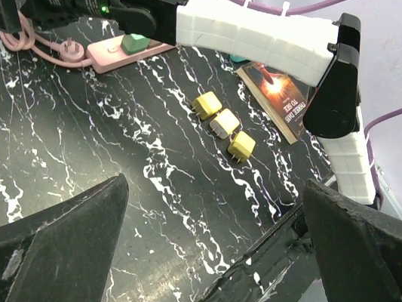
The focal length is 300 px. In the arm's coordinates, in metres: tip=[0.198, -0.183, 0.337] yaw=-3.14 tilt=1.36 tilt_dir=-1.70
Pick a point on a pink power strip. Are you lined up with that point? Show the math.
Pink power strip: at (105, 53)
Going straight down, the gripper lands at: (92, 247)
Gap right in the image ≈ -0.040 m (measured in the arm's xy plane; from this camera angle, the point appears right of the landing spot)
Gap up in the image ≈ 0.301 m
Image right, in the arm's axes = (cos(yaw), sin(yaw)) = (cos(-3.14), sin(-3.14)) = (-1.000, -0.002)
Image up, in the arm's axes = (-sin(yaw), cos(yaw)) = (0.002, -1.000)
Move = gap right × image right + gap up × image up = -0.040 × (-1.000, -0.002) + 0.301 × (0.002, -1.000) = (0.041, -0.301) m
New position = tip + move = (0.198, -0.183) + (0.041, -0.301) = (0.239, -0.484) m
Distance to move = √(0.041² + (-0.301)²) = 0.304 m
Lined up (within 0.02 m)? 0.304 ≥ 0.02, so no
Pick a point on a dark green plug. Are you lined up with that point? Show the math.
Dark green plug: at (137, 41)
Going straight down, the gripper lands at: (92, 247)
Gap right in the image ≈ 0.003 m
Gap up in the image ≈ 0.325 m
Image right, in the arm's axes = (cos(yaw), sin(yaw)) = (cos(-3.14), sin(-3.14)) = (-1.000, -0.002)
Image up, in the arm's axes = (-sin(yaw), cos(yaw)) = (0.002, -1.000)
Move = gap right × image right + gap up × image up = 0.003 × (-1.000, -0.002) + 0.325 × (0.002, -1.000) = (-0.002, -0.325) m
New position = tip + move = (0.198, -0.183) + (-0.002, -0.325) = (0.196, -0.508) m
Distance to move = √((-0.002)² + (-0.325)²) = 0.325 m
Lined up (within 0.02 m)? 0.325 ≥ 0.02, so no
